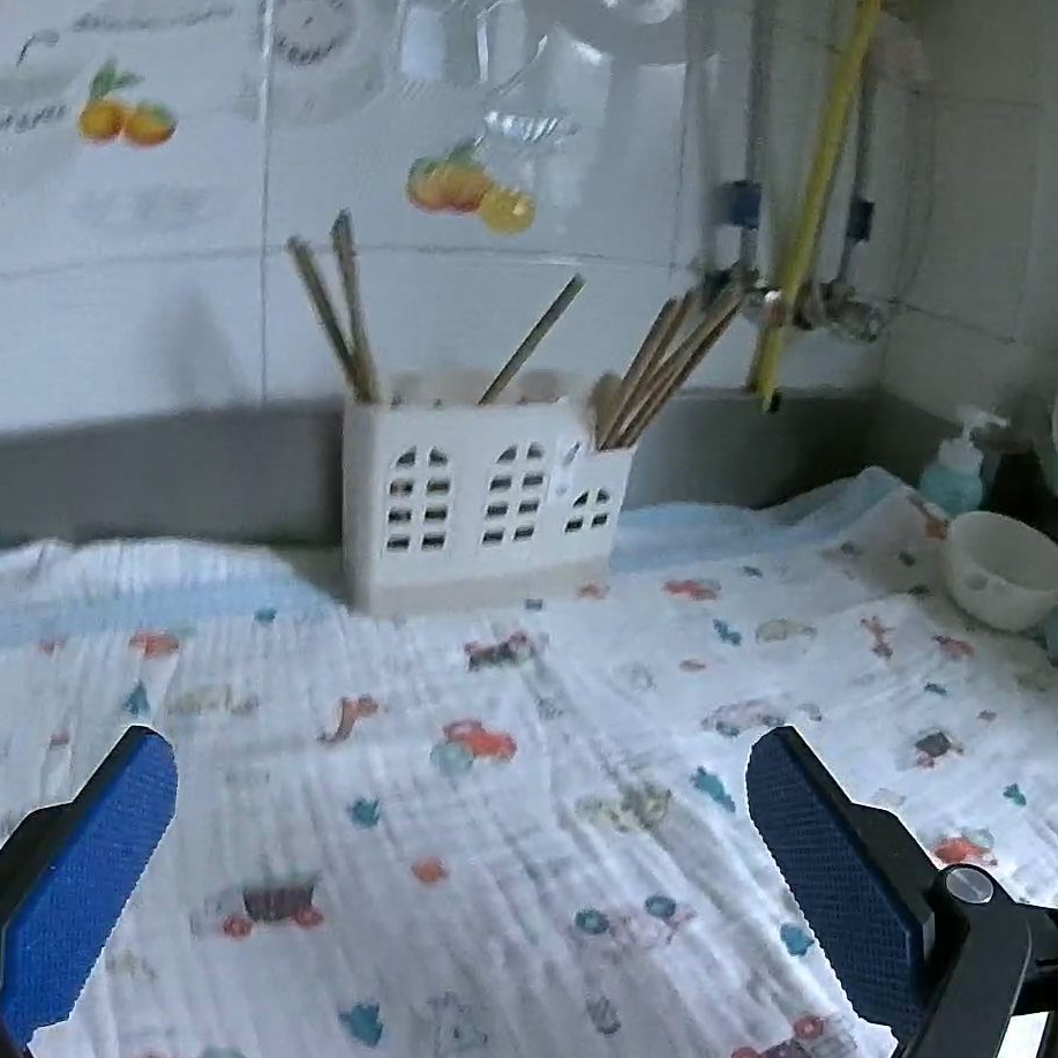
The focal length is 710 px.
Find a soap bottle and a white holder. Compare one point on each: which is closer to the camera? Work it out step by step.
Soap bottle: pixel (951, 486), depth ≈ 55.0 cm
White holder: pixel (470, 507), depth ≈ 43.7 cm
Compare the depths: 43.7 < 55.0
Answer: white holder
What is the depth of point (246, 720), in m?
0.357
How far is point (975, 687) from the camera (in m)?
0.401
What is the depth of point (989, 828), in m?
0.285
